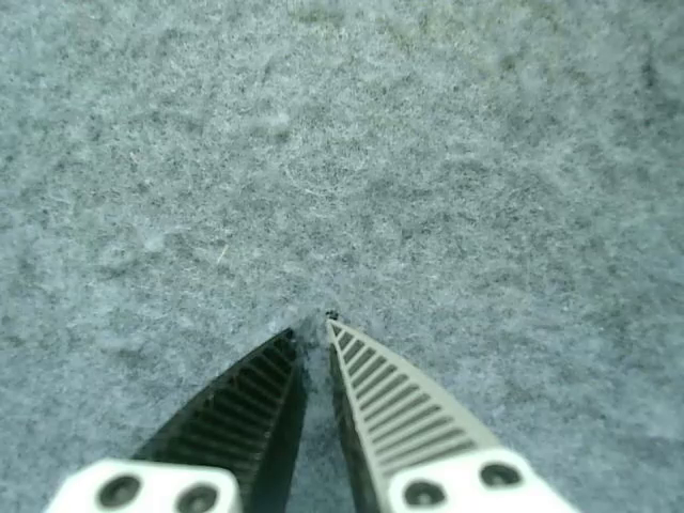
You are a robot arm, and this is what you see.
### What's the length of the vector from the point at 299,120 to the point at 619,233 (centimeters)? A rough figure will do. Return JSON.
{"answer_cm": 9}

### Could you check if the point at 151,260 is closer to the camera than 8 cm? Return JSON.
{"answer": false}

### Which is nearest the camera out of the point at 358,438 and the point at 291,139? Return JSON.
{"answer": "point at 358,438"}

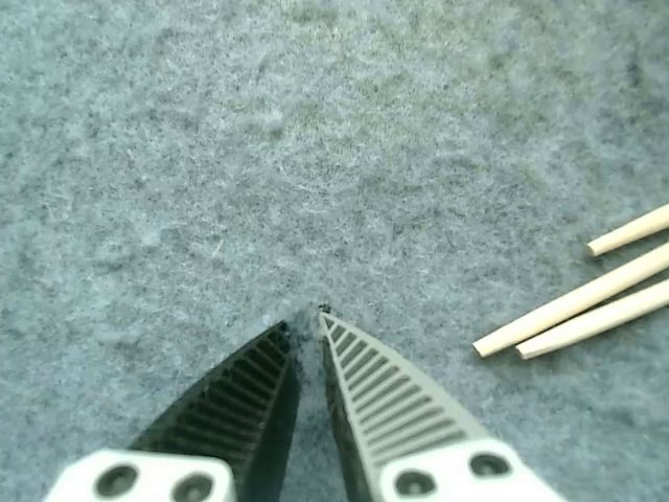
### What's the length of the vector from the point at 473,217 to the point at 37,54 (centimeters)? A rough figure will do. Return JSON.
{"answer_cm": 14}

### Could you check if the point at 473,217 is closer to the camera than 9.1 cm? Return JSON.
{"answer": false}

